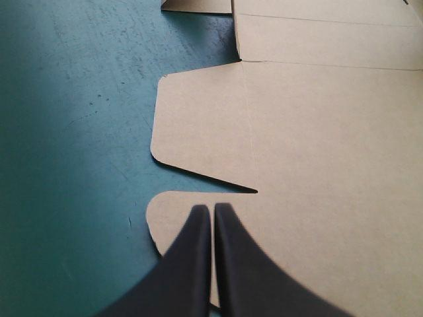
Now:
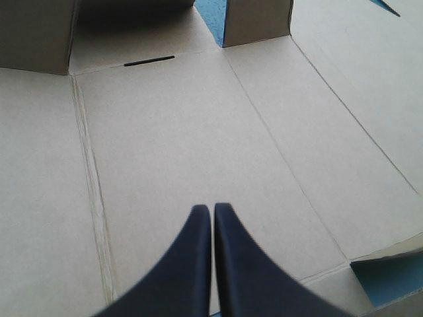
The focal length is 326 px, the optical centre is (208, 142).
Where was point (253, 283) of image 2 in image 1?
on the gripper
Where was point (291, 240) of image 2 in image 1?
[289, 241]
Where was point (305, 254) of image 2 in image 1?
[302, 256]
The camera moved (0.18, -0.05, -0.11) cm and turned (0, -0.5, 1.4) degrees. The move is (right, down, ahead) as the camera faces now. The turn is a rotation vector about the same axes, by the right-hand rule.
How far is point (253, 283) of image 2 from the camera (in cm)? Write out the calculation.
Same point in image 1: it moves with the camera, so can't triangulate
Depth ≈ 6.9 cm
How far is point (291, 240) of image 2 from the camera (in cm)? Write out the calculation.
Same point in image 1: (289, 241)
Lens distortion: small
With the camera's turn undone = (289, 241) rotated by (0, 0.5, -1.4) degrees = (294, 239)
Disparity in x = 294 - 291 = 3 px, too small to triangulate
Depth ≈ 26.7 cm
